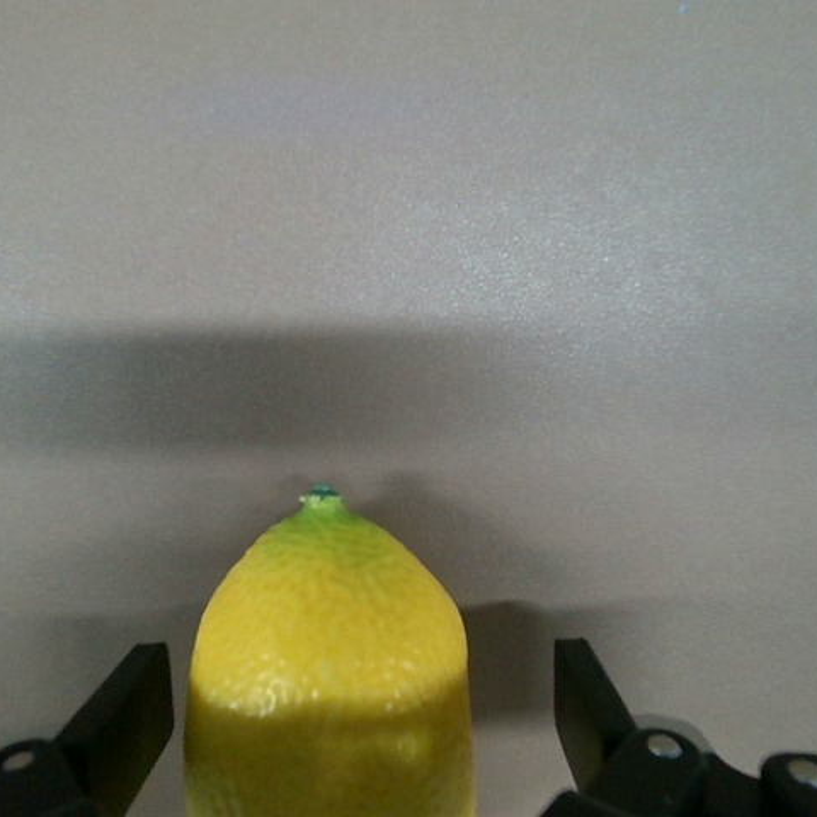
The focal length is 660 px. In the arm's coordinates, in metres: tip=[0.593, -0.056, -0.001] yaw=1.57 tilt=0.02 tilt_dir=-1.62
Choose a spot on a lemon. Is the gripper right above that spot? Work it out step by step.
Lemon: pixel (329, 710)
Where the gripper would land: (364, 651)
Error right in the image ≈ -0.002 m
Error up in the image ≈ 0.014 m (as if seen from straight overhead; perspective puts the point's pixel below the landing spot)
Image right, in the arm's axes = (cos(yaw), sin(yaw)) = (cos(1.57), sin(1.57)) = (0.001, 1.000)
Image up, in the arm's axes = (-sin(yaw), cos(yaw)) = (-1.000, 0.001)
Move = error right × image right + error up × image up = -0.002 × (0.001, 1.000) + 0.014 × (-1.000, 0.001) = (-0.014, -0.002) m
Target = tip + move = (0.593, -0.056) + (-0.014, -0.002) = (0.579, -0.058) m
Distance to move = √((-0.014)² + (-0.002)²) = 0.014 m
Lined up (within 0.02 m)? 0.014 < 0.02, so yes
